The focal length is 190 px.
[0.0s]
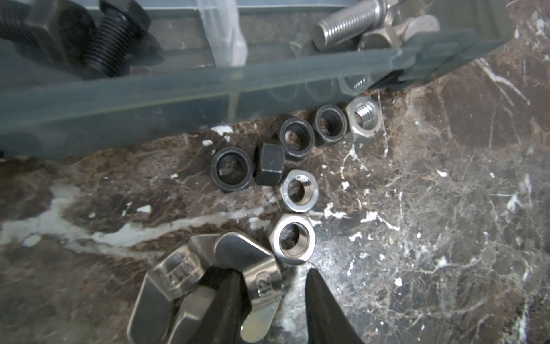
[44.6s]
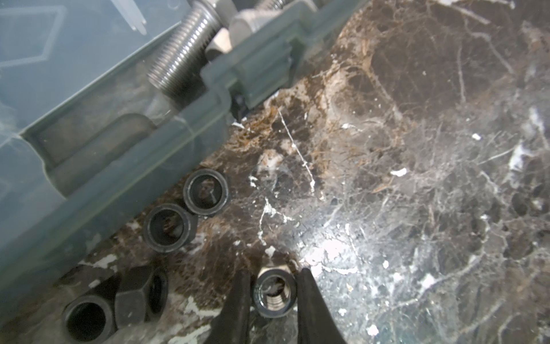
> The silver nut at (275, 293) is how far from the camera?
I'd estimate 0.099 meters.
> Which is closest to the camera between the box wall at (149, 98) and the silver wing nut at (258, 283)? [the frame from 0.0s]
The nearer one is the box wall.
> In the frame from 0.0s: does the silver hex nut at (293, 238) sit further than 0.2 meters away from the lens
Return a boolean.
false
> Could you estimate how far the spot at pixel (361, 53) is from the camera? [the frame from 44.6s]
0.116 meters.
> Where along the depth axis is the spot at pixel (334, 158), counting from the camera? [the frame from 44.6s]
Roughly 0.109 meters from the viewpoint.
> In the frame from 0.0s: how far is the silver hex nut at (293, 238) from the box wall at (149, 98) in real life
Roughly 0.089 meters in a straight line.
